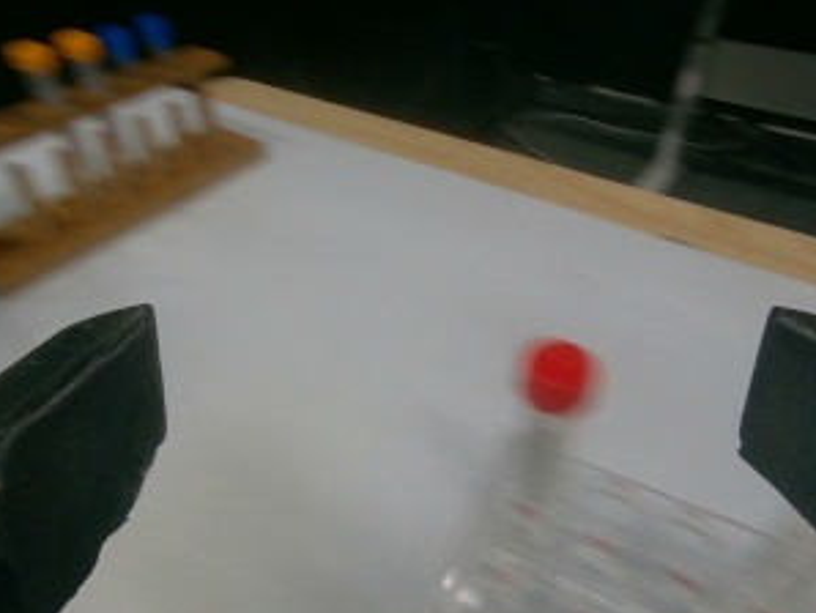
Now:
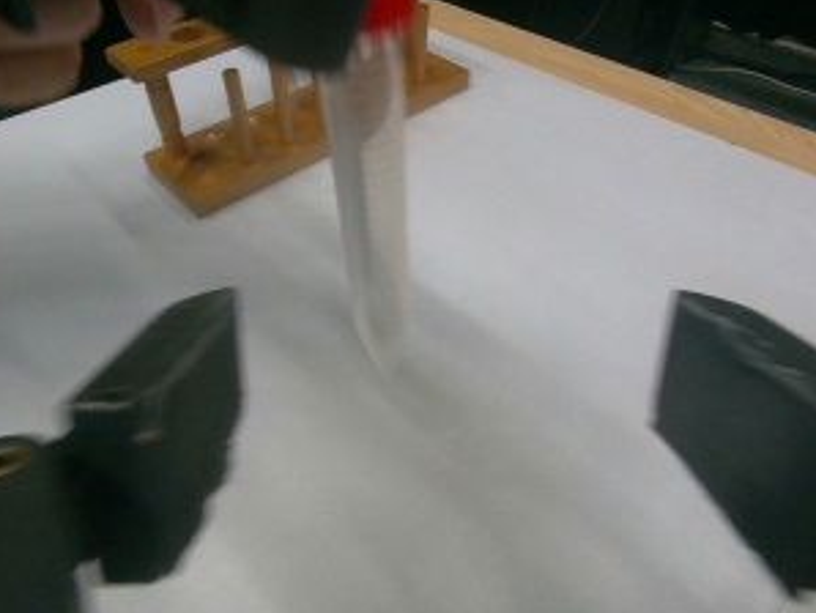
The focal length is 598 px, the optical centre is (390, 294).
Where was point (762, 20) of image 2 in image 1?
[577, 72]
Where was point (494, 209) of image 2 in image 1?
[277, 259]
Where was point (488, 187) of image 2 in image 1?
[274, 241]
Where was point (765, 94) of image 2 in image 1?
[588, 134]
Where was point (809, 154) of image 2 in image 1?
[551, 185]
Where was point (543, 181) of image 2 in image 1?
[322, 231]
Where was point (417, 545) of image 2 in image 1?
[182, 552]
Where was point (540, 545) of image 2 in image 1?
[289, 533]
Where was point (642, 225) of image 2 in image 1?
[402, 258]
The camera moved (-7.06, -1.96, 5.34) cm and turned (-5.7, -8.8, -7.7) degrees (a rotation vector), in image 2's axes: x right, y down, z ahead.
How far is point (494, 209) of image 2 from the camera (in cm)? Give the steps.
Match in image 1: (277, 259)
Lens distortion: small
With the camera's turn undone = (277, 259) rotated by (5.7, 8.8, 7.7) degrees = (379, 191)
Parallax in x = 379 − 494 = -115 px
Pixels from centre = 379 − 390 = -11 px
Depth = (focal length × move right − pixels from centre × move ahead) ÷ parallax = (598 × (-7.06) − (-11) × 5.34) ÷ (-115) = (-4221.88 − (-58.74)) ÷ (-115) = -4163.14 ÷ (-115) = 36.2 cm
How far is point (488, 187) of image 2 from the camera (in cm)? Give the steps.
Match in image 1: (274, 241)
Lens distortion: small
With the camera's turn undone = (274, 241) rotated by (5.7, 8.8, 7.7) degrees = (378, 173)
Parallax in x = 378 − 488 = -110 px
Pixels from centre = 378 − 390 = -12 px
Depth = (focal length × move right − pixels from centre × move ahead) ÷ parallax = (598 × (-7.06) − (-12) × 5.34) ÷ (-110) = (-4221.88 − (-64.08)) ÷ (-110) = -4157.8 ÷ (-110) = 37.8 cm
